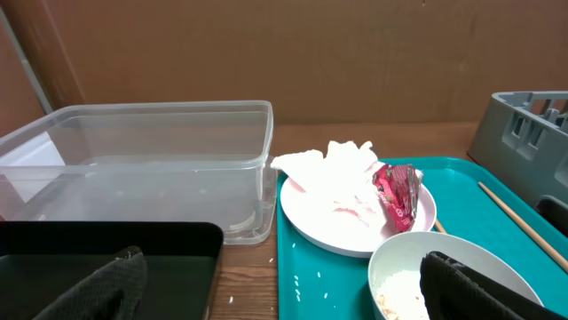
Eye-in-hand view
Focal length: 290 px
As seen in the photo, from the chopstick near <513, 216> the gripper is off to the left.
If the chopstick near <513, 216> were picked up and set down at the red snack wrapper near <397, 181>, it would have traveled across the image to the left.
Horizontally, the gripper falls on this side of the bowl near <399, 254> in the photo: left
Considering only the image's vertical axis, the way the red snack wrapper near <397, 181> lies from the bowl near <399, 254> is up.
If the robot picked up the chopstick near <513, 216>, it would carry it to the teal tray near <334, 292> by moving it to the left in the frame.
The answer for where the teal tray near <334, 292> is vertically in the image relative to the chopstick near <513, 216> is down.
